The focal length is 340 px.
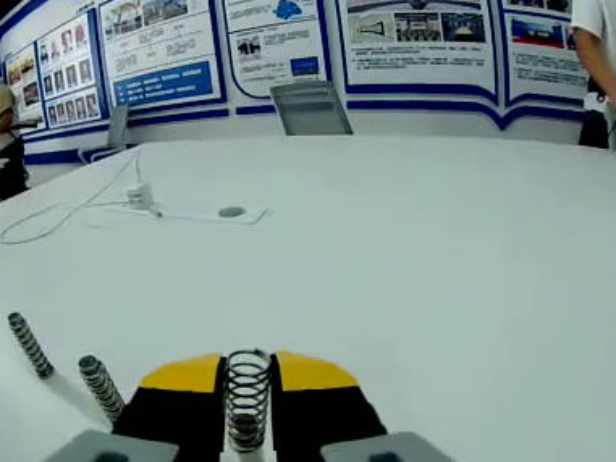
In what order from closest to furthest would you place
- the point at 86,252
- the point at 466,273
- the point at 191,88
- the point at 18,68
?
the point at 466,273 < the point at 86,252 < the point at 191,88 < the point at 18,68

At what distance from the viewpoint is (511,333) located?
225 mm

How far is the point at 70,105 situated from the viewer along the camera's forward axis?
8.560ft

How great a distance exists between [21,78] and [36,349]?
14.414 feet

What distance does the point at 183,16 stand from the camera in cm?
197.7

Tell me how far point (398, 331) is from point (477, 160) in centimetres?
56.6

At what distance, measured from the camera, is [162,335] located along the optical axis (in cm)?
24.9

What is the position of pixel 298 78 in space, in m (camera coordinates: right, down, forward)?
(-0.040, -0.974, 2.028)

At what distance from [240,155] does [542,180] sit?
2.312 ft

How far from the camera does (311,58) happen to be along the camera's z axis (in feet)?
6.376

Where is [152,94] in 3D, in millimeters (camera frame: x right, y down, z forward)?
(-1215, -1083, 2341)

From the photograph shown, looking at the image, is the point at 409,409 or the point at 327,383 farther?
the point at 409,409

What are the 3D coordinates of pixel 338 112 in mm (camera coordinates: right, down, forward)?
(165, -584, 1619)

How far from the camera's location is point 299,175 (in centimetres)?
63.7

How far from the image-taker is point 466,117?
1.859 metres

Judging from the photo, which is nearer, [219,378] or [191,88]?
[219,378]

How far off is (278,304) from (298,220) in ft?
0.587

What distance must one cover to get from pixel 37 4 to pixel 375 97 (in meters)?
3.626

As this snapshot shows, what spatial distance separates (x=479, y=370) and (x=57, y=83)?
3.862m

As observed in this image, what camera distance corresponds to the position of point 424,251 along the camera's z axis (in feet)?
1.161

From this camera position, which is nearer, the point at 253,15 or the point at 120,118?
the point at 253,15

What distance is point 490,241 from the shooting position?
358 mm

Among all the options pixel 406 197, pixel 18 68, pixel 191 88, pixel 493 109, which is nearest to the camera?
pixel 406 197
